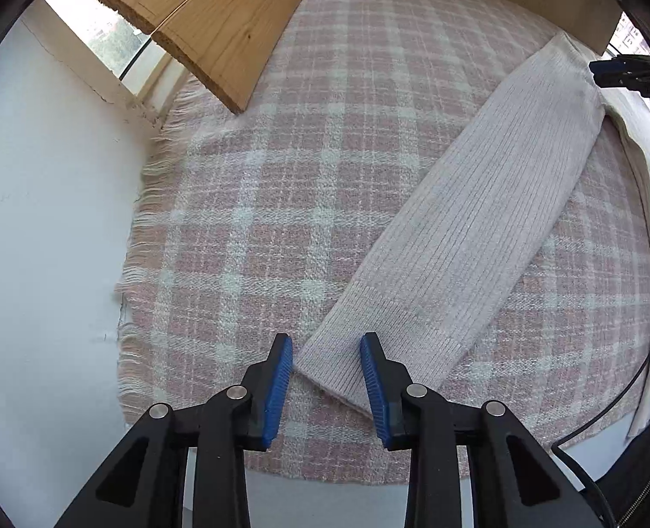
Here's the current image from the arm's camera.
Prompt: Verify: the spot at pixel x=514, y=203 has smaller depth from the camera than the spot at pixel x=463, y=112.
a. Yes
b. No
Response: a

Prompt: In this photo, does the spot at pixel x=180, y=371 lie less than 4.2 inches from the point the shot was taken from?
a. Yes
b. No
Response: b

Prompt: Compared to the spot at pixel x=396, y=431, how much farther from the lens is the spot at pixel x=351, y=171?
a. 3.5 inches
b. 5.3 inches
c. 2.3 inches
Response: a

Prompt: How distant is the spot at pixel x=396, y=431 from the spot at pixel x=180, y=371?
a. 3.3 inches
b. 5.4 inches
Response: b

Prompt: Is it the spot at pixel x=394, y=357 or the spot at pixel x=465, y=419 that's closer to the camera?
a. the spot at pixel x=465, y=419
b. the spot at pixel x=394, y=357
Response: a

